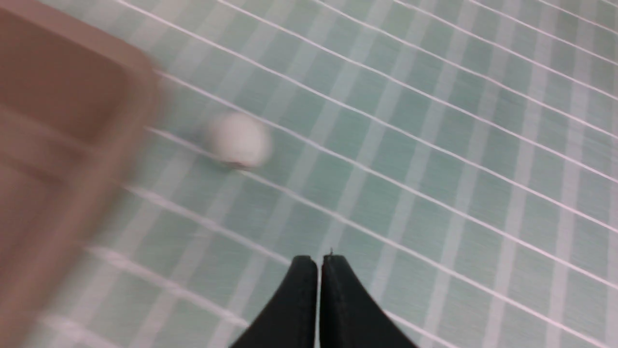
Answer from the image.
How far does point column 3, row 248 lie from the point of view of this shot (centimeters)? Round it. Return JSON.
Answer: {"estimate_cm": 27}
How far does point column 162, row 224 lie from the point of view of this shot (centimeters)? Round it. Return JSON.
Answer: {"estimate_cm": 30}
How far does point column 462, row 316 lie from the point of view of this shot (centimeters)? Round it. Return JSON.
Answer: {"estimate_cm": 30}
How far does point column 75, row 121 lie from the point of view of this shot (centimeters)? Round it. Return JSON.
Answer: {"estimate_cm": 28}
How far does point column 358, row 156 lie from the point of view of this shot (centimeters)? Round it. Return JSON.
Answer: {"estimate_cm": 35}
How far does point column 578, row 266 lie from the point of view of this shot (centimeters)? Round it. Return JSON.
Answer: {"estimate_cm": 33}
